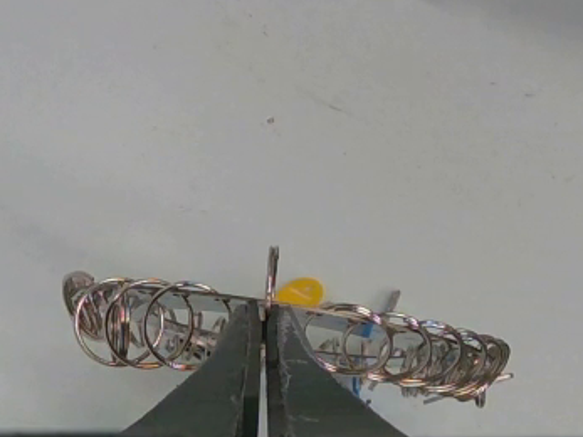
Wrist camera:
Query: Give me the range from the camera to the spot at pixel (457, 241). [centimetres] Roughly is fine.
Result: The depth is 35 centimetres.
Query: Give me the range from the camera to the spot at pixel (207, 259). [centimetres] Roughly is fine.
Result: The depth is 35 centimetres.
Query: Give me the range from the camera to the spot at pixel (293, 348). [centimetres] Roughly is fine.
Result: The depth is 12 centimetres.
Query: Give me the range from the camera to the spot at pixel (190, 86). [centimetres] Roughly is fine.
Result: The depth is 38 centimetres.
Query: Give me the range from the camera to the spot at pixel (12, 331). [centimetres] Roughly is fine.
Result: The depth is 34 centimetres.
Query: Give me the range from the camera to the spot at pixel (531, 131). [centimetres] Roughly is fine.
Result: The depth is 36 centimetres.
